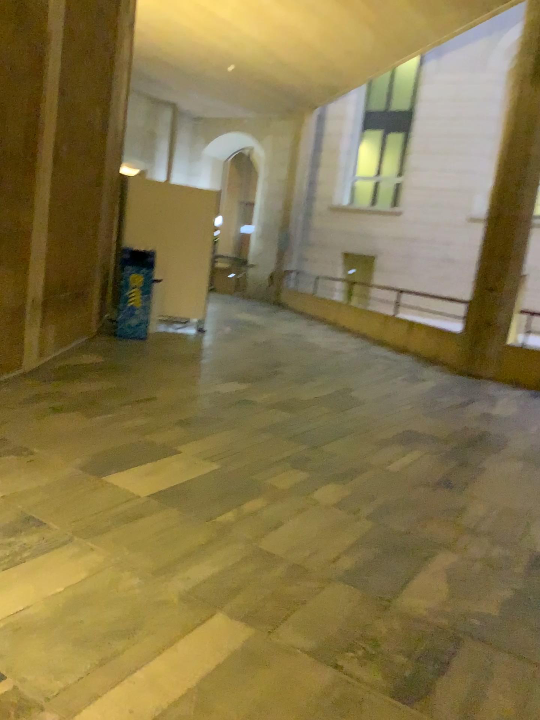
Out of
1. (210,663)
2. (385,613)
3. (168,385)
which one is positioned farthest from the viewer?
(168,385)

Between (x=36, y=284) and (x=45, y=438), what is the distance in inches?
63.8

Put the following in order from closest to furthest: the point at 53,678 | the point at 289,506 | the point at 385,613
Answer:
1. the point at 53,678
2. the point at 385,613
3. the point at 289,506

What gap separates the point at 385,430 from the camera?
437cm

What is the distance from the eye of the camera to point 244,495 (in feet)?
9.36

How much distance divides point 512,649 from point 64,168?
14.5 feet

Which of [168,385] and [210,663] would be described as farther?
[168,385]

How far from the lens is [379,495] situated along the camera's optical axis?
307cm

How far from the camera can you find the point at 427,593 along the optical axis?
2160mm

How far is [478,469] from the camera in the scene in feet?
12.2

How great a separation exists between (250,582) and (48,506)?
0.93 metres

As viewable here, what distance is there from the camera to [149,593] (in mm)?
1932

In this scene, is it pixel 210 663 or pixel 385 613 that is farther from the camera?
pixel 385 613

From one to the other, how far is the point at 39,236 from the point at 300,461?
2517 millimetres

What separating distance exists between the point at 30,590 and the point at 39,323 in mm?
3077

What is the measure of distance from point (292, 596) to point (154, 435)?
5.57 ft

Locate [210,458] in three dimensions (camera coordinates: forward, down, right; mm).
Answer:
(3293, 587, -321)

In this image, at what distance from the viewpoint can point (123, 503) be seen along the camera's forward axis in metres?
2.57

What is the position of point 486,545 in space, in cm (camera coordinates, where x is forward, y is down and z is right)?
(265, 86, 97)

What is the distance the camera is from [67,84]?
460 cm

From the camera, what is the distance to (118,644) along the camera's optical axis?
167 cm

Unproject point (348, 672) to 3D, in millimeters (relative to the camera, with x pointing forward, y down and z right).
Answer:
(1686, 905, 226)

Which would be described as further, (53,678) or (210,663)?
(210,663)
